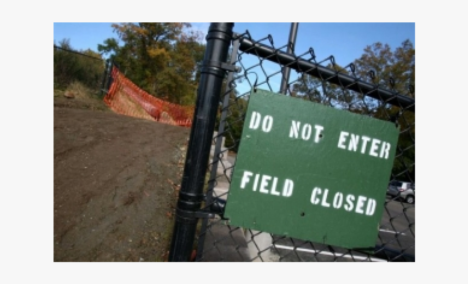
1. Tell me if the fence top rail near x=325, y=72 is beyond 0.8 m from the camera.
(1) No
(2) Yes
(2)
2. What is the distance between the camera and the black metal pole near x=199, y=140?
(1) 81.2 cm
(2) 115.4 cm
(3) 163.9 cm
(2)
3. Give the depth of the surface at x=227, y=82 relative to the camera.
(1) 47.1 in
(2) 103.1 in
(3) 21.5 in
(1)
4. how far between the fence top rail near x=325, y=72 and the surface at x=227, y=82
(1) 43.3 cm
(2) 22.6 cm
(1)
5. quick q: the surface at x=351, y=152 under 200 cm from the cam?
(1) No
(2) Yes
(2)
